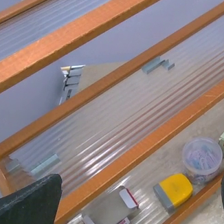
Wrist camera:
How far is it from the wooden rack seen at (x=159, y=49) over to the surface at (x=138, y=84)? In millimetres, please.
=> about 70 millimeters
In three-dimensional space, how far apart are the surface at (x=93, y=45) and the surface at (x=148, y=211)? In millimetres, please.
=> about 421 millimeters
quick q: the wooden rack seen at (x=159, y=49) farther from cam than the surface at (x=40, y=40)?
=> yes
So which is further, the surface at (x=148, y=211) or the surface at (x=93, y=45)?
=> the surface at (x=93, y=45)
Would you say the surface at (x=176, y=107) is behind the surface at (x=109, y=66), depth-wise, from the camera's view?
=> no
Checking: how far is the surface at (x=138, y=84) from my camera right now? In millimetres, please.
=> about 369 millimeters
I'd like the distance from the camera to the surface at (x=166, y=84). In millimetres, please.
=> about 355 millimeters
